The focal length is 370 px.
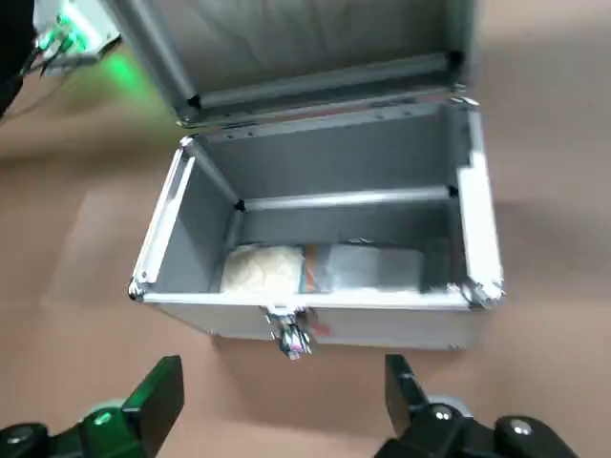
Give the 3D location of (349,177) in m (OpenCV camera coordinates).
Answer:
(0.043, -0.052, 0.366)

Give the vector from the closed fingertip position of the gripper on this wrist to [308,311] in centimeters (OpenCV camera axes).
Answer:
(1.0, -0.4, 7.7)

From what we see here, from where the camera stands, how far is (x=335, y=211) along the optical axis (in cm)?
38.9

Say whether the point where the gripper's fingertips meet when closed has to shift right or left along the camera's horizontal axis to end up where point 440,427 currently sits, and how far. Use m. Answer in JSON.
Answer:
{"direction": "right", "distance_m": 0.042}

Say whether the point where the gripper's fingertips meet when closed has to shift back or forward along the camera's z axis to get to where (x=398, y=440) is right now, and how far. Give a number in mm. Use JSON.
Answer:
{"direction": "back", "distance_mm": 74}

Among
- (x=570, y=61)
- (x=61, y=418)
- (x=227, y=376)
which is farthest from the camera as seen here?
(x=570, y=61)

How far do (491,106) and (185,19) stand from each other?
1.054 ft

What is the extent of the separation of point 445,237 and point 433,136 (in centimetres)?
9.5

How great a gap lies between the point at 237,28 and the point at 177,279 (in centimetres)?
20.7

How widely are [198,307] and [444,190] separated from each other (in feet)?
0.819

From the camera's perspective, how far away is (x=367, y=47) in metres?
0.289

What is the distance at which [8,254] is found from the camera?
0.522m

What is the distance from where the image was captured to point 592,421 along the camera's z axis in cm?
25.2

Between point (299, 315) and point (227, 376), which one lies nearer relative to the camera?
point (299, 315)

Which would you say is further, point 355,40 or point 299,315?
point 355,40

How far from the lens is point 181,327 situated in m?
0.381

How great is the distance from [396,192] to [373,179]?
0.097 ft

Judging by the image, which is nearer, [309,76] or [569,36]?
[309,76]

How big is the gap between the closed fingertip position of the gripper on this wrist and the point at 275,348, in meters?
0.194

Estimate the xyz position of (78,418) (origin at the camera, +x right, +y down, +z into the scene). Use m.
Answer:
(-0.227, 0.188, 0.366)

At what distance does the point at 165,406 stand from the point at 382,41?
0.282 meters

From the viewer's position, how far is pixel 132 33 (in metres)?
0.274

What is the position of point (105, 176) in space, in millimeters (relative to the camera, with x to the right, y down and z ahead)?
(-297, -79, 543)

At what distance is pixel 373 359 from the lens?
0.312 m

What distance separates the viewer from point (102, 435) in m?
0.089

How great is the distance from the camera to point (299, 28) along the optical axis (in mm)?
282

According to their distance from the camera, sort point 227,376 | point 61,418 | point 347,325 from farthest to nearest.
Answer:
point 61,418 → point 227,376 → point 347,325
